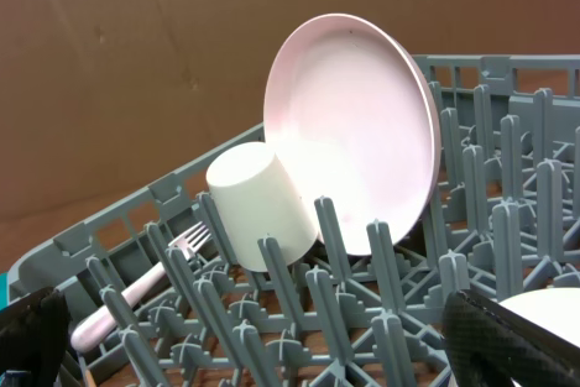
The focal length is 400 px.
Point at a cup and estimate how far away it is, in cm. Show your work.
Location: (256, 197)
Edges: (230, 148), (288, 264)
Span in the image = √((288 - 230)² + (264 - 148)²) = 130 px
Real span ≈ 10.1 cm
Distance = focal length · real span / span in the image = 400 · 10.1 / 130 = 31.1 cm
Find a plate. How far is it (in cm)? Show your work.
Location: (350, 110)
Edges: (298, 28), (413, 226)
Span in the image = √((413 - 298)² + (226 - 28)²) = 229 px
Real span ≈ 17.6 cm
Distance = focal length · real span / span in the image = 400 · 17.6 / 229 = 30.7 cm
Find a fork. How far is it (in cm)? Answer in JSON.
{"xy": [98, 325], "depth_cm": 34.1}
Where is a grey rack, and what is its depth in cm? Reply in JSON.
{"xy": [543, 144], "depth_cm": 37.7}
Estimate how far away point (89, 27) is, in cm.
56.9
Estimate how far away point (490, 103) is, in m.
0.425
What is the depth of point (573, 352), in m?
0.062
